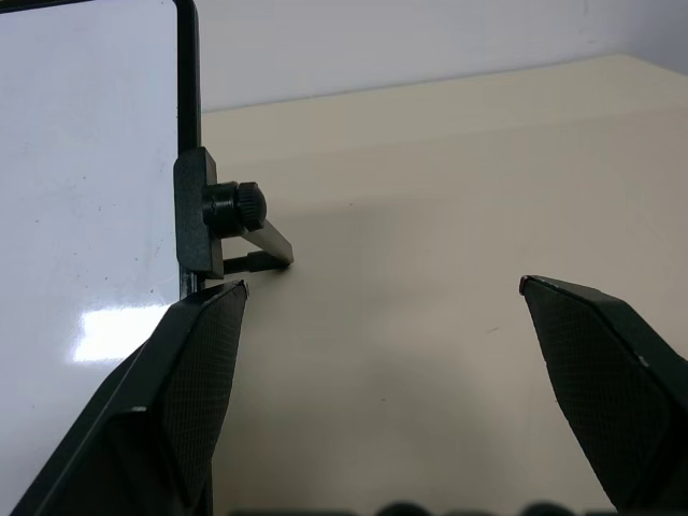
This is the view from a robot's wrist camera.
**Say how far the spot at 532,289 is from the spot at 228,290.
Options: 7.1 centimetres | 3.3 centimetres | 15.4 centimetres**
7.1 centimetres

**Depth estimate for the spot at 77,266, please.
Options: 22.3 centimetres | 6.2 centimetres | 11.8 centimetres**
11.8 centimetres

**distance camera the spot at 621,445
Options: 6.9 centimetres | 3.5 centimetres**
6.9 centimetres

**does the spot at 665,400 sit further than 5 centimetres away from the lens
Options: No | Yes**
Yes

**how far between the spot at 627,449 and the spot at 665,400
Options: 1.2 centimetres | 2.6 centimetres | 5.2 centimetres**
1.2 centimetres

